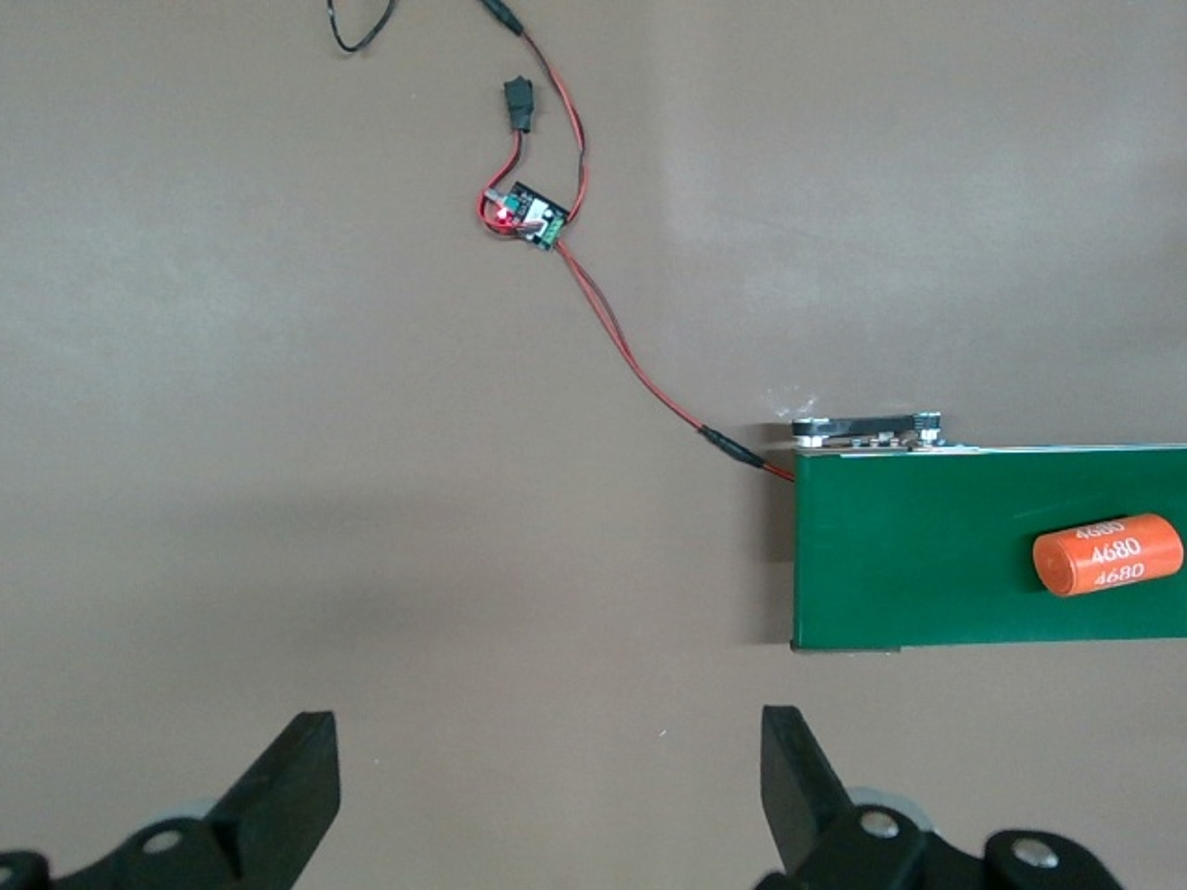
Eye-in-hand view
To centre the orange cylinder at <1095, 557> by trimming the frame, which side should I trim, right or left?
left

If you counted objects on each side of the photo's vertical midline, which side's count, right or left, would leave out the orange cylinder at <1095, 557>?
left

